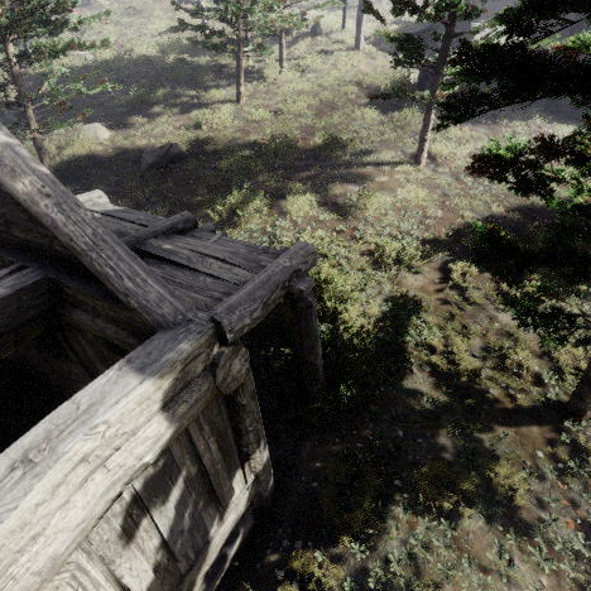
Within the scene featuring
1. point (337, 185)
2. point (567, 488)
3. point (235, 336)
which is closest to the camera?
point (235, 336)

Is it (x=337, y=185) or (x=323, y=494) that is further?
(x=337, y=185)

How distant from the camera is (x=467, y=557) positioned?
20.4ft

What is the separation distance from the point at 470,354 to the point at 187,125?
15.6 metres

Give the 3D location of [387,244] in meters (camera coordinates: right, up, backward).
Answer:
(2.56, 1.51, -11.63)

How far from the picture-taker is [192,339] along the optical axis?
12.5 ft

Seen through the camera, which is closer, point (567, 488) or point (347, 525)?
point (347, 525)

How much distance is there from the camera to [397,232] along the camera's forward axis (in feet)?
39.7

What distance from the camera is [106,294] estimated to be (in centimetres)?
433

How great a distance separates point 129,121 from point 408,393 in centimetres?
1741

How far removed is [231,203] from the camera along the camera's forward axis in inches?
487

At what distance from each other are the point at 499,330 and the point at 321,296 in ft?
13.1

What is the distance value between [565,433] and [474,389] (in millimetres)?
1508

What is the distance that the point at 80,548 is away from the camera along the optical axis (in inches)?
127

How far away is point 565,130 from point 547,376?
1422 cm

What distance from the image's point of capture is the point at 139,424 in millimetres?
3442

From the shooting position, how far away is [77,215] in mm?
4085

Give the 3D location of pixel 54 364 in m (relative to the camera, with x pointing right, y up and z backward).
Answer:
(-4.28, -1.20, -7.01)

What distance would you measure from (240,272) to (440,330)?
568 centimetres

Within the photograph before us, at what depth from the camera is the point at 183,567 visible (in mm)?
4813

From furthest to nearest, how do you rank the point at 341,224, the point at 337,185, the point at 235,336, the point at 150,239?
the point at 337,185
the point at 341,224
the point at 150,239
the point at 235,336

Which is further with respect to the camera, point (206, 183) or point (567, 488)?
point (206, 183)

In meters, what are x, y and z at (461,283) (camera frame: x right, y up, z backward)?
(4.10, 0.36, -10.44)
